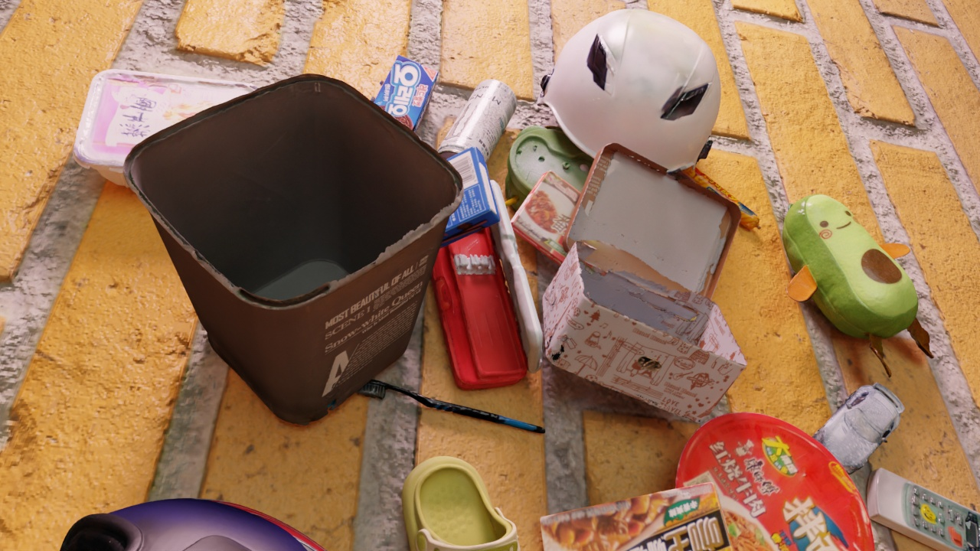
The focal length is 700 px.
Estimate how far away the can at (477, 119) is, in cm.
85.0
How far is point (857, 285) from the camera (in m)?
0.796
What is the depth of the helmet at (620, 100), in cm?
86.8
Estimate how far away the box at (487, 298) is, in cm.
70.6
